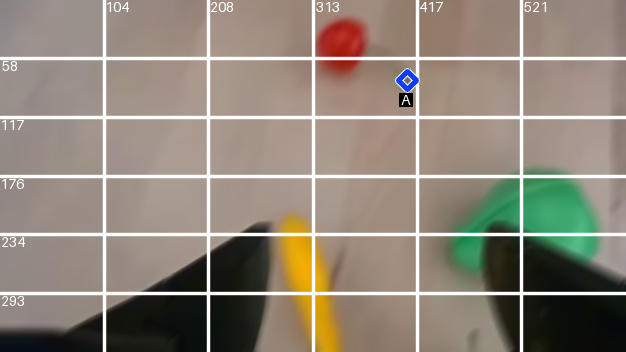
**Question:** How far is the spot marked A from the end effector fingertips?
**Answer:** 155 millimeters.

